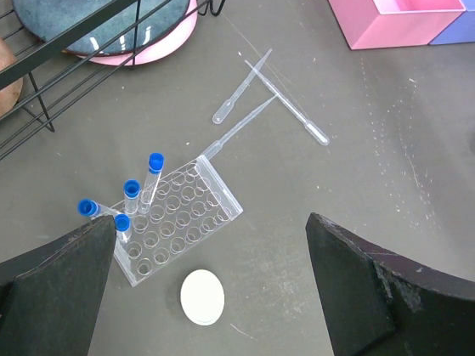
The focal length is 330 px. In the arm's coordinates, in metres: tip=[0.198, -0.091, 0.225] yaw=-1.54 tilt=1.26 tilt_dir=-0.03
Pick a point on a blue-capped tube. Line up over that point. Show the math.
Blue-capped tube: pixel (156, 159)
Where the gripper would land: (172, 275)
Error right in the picture ≈ -0.025 m
Error up in the picture ≈ 0.090 m
Picture right, in the arm's axes = (cos(yaw), sin(yaw)) = (cos(-1.54), sin(-1.54)) = (0.031, -1.000)
Picture up, in the arm's axes = (-sin(yaw), cos(yaw)) = (1.000, 0.031)
Move = error right × picture right + error up × picture up = -0.025 × (0.031, -1.000) + 0.090 × (1.000, 0.031) = (0.089, 0.028) m
New position = tip + move = (0.198, -0.091) + (0.089, 0.028) = (0.287, -0.063) m
Distance to move = √(0.089² + 0.028²) = 0.093 m
Already lined up (within 0.02 m)? 0.093 ≥ 0.02, so no
